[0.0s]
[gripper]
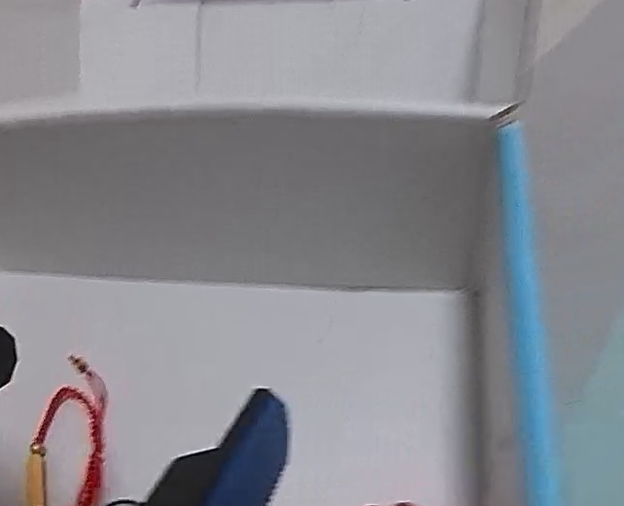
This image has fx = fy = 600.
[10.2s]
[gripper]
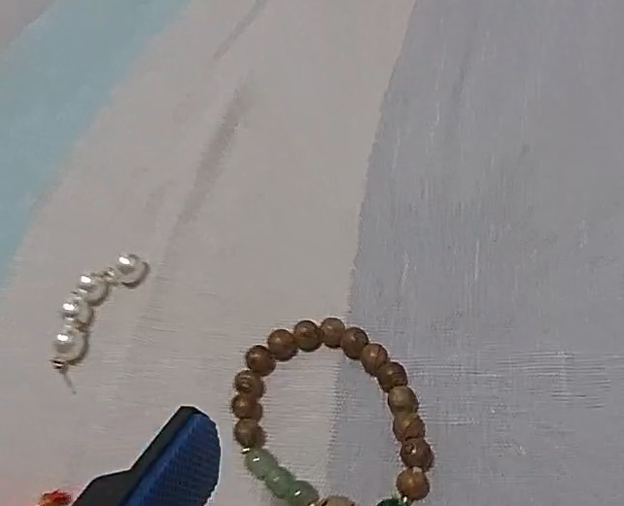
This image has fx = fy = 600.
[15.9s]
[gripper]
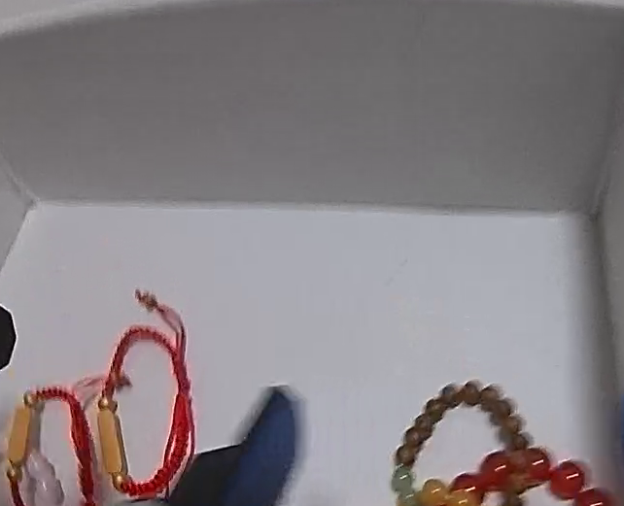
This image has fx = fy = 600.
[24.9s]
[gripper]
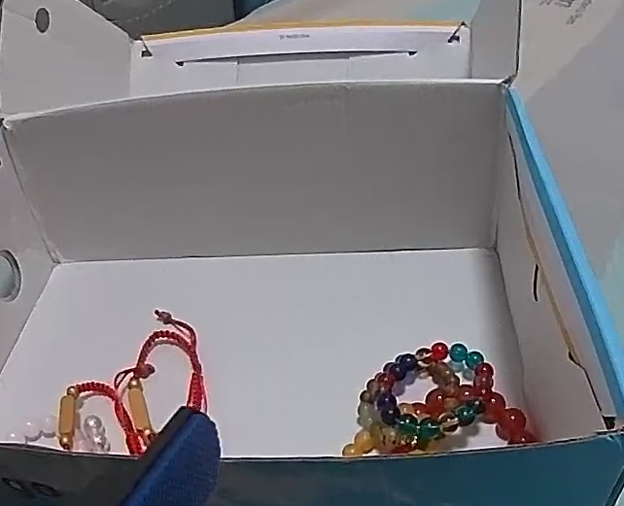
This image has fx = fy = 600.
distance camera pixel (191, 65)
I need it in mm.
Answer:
It's roughly 577 millimeters from the lens.
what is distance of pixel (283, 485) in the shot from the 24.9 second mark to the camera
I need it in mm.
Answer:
Roughly 166 millimeters from the viewpoint.
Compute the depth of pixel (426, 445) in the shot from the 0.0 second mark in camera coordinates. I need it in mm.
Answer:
Looks like 265 millimeters.
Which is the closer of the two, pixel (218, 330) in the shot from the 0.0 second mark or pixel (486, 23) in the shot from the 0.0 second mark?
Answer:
Pixel (218, 330) in the shot from the 0.0 second mark, I think.
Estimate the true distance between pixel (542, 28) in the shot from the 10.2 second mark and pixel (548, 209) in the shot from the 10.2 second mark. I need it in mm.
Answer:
Estimated: 116 millimeters.
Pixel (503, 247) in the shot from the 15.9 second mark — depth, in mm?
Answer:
About 265 millimeters.
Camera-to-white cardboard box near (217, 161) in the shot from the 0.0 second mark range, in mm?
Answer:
I'd say 268 millimeters.
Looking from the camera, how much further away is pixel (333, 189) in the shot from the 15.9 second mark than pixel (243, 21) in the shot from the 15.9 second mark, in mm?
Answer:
Roughly 65 millimeters farther from the camera.
